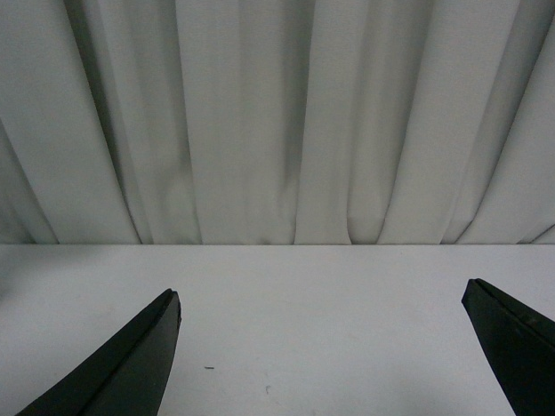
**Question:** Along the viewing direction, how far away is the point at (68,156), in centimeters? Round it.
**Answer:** 46 centimeters.

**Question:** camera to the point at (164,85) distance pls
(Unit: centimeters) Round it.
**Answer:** 42 centimeters.

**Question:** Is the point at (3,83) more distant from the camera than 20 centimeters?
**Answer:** Yes.

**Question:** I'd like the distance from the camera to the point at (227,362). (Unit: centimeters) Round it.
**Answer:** 38 centimeters.

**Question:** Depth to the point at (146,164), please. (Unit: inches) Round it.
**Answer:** 18 inches.

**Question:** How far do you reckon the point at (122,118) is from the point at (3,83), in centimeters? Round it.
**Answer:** 13 centimeters.

